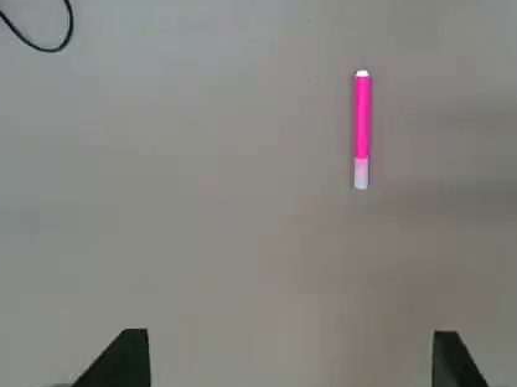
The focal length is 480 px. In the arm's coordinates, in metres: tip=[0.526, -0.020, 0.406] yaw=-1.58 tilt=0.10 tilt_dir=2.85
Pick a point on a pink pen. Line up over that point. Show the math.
Pink pen: at (362, 76)
Where the gripper would land: (327, 148)
Error right in the picture ≈ 0.039 m
Error up in the picture ≈ 0.081 m
Picture right, in the arm's axes = (cos(yaw), sin(yaw)) = (cos(-1.58), sin(-1.58)) = (-0.009, -1.000)
Picture up, in the arm's axes = (-sin(yaw), cos(yaw)) = (1.000, -0.009)
Move = error right * picture right + error up * picture up = 0.039 * (-0.009, -1.000) + 0.081 * (1.000, -0.009) = (0.081, -0.040) m
New position = tip + move = (0.526, -0.020) + (0.081, -0.040) = (0.607, -0.060) m
Length of the move = sqrt(0.081^2 + (-0.040)^2) = 0.090 m
Lined up before the move (within 0.02 m)? 0.090 >= 0.02, so no
